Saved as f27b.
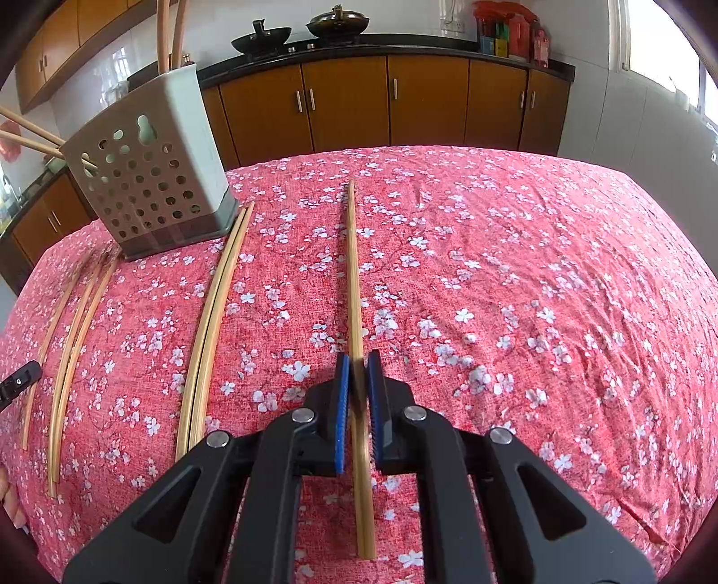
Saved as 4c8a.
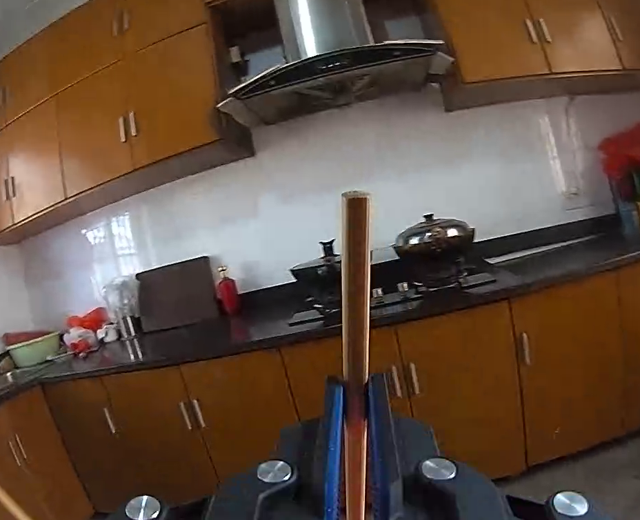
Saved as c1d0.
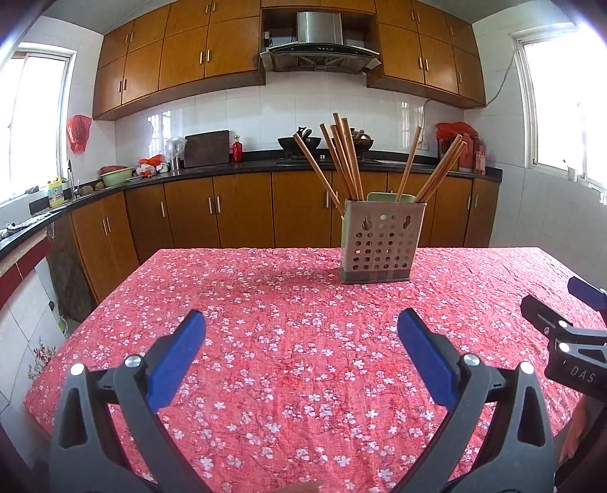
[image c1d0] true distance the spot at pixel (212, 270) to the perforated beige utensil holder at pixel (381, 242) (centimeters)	31.8
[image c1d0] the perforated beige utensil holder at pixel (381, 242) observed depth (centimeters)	36.4
